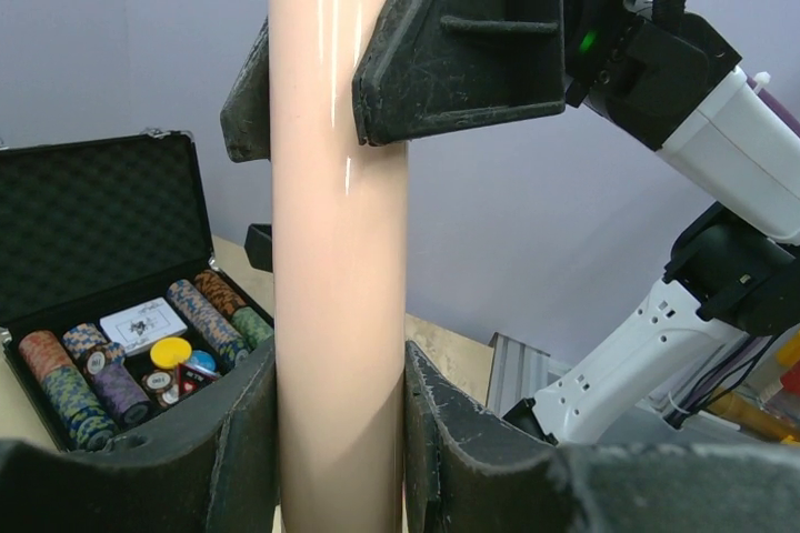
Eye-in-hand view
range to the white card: 638 mm
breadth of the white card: 89 mm
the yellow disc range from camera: 625 mm
